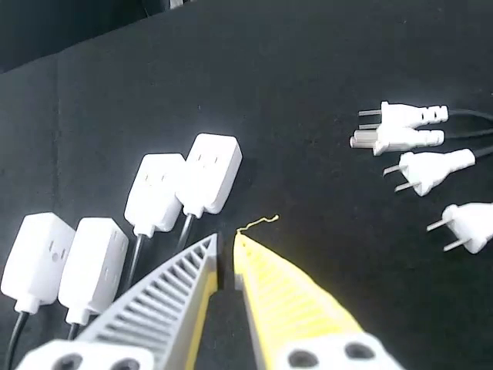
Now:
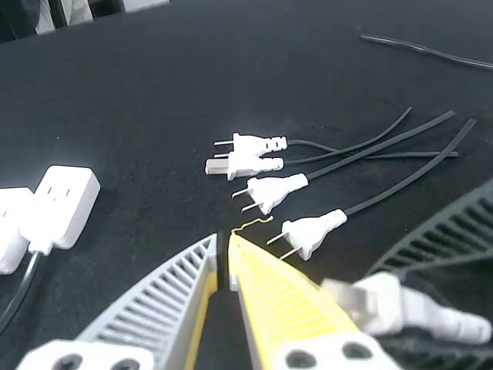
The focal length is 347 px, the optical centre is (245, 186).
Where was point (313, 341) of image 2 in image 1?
on the gripper
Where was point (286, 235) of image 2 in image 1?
[451, 222]
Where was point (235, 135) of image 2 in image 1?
[383, 104]
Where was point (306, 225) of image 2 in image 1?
[478, 211]
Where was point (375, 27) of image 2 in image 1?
out of view
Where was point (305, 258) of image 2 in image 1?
[473, 251]
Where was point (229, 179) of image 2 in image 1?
[377, 154]
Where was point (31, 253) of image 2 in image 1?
[186, 215]
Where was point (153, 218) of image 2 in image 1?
[295, 191]
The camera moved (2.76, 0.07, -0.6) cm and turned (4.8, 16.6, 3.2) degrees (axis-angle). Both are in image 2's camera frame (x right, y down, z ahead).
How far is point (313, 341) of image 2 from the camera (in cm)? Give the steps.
Match in image 1: it moves with the camera, so can't triangulate
Depth by eye ≈ 7.7 cm
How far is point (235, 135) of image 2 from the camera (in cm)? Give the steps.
Match in image 1: (383, 104)
Lens distortion: small
Corrected for the turn = (383, 104) rotated by (-4.8, -16.6, -3.2) degrees = (271, 134)
Disparity in x = 271 - 235 = 36 px
Pixels from centre = 271 - 245 = 26 px
Depth = (focal length * move right - pixels from centre * move ahead) / disparity = (347 * 2.76 - 26 * (-0.6)) / 36 = (957.72 - (-15.6)) / 36 = 973.32 / 36 = 27.0 cm
